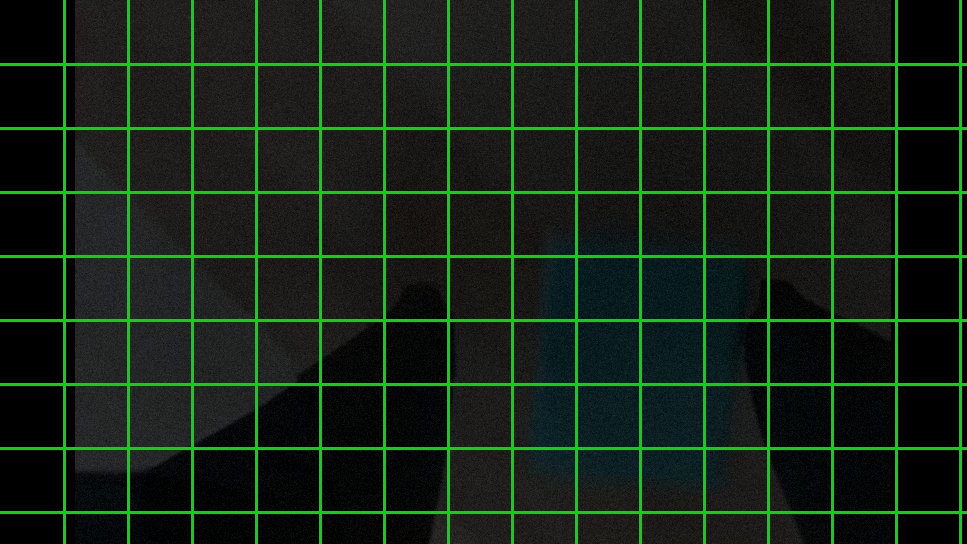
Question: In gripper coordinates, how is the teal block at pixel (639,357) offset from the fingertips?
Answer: Right by 0.2 inches, down by 0.1 inches and back by 0.1 inches.

